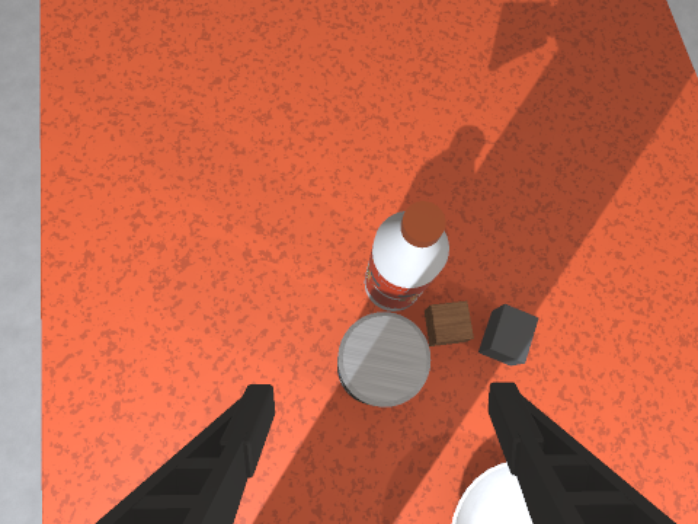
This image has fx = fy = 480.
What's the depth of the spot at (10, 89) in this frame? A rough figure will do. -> 158 cm.
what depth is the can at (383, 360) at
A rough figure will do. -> 38 cm.
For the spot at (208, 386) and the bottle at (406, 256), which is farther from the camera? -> The spot at (208, 386).
